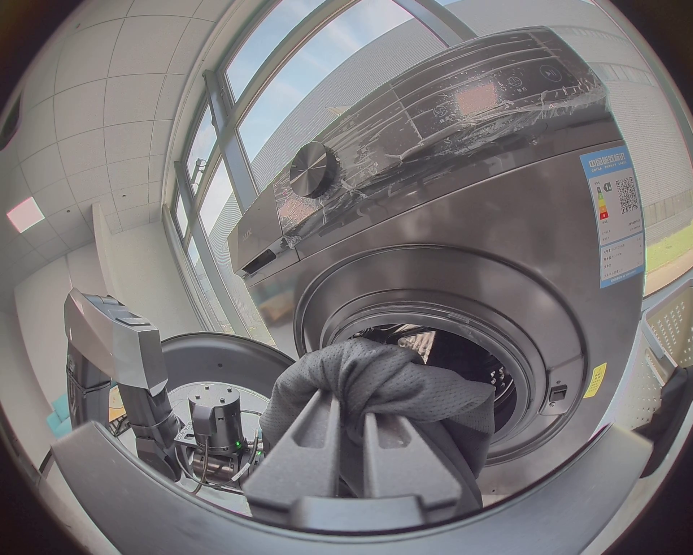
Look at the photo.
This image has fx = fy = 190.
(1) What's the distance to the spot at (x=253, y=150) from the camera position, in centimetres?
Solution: The range from the camera to the spot at (x=253, y=150) is 116.9 cm.
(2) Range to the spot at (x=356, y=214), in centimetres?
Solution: Looking through the camera, the spot at (x=356, y=214) is about 17.9 cm away.
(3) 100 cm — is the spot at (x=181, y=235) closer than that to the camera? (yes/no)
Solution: No
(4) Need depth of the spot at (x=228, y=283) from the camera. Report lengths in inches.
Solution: The camera is separated from the spot at (x=228, y=283) by 85.1 in.
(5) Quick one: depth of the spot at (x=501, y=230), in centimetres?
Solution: Along the camera's viewing axis, the spot at (x=501, y=230) is 12.0 cm out.
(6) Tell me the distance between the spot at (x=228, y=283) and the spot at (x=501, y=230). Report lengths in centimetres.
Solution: The segment joining the spot at (x=228, y=283) and the spot at (x=501, y=230) has a length of 261.9 cm.
